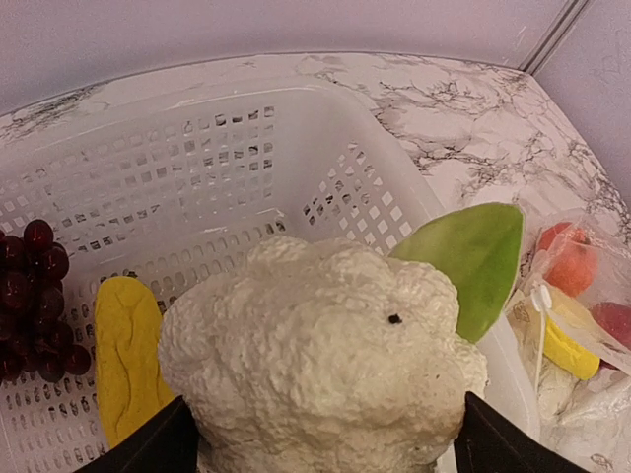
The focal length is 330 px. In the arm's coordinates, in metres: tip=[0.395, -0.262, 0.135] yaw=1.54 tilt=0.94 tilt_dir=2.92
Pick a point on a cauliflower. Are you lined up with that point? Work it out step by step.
Cauliflower: pixel (318, 359)
Where the gripper would land if lowered vertically: (324, 416)
Gap right in the picture ≈ -0.009 m
Gap up in the picture ≈ 0.014 m
Picture right, in the arm's axes = (cos(yaw), sin(yaw)) = (cos(1.54), sin(1.54)) = (0.031, 1.000)
Picture up, in the arm's axes = (-sin(yaw), cos(yaw)) = (-1.000, 0.031)
Move = gap right × picture right + gap up × picture up = -0.009 × (0.031, 1.000) + 0.014 × (-1.000, 0.031) = (-0.014, -0.009) m
New position = tip + move = (0.395, -0.262) + (-0.014, -0.009) = (0.381, -0.271) m
Distance to move = √((-0.014)² + (-0.009)²) = 0.017 m
Lined up (within 0.02 m)? 0.017 < 0.02, so yes
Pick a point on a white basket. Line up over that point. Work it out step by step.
White basket: pixel (161, 187)
Where the gripper would land if lowered vertically: (324, 416)
Gap right in the picture ≈ -0.089 m
Gap up in the picture ≈ 0.129 m
Picture right, in the arm's axes = (cos(yaw), sin(yaw)) = (cos(1.54), sin(1.54)) = (0.031, 1.000)
Picture up, in the arm's axes = (-sin(yaw), cos(yaw)) = (-1.000, 0.031)
Move = gap right × picture right + gap up × picture up = -0.089 × (0.031, 1.000) + 0.129 × (-1.000, 0.031) = (-0.132, -0.085) m
New position = tip + move = (0.395, -0.262) + (-0.132, -0.085) = (0.263, -0.347) m
Distance to move = √((-0.132)² + (-0.085)²) = 0.157 m
Already lined up (within 0.02 m)? 0.157 ≥ 0.02, so no
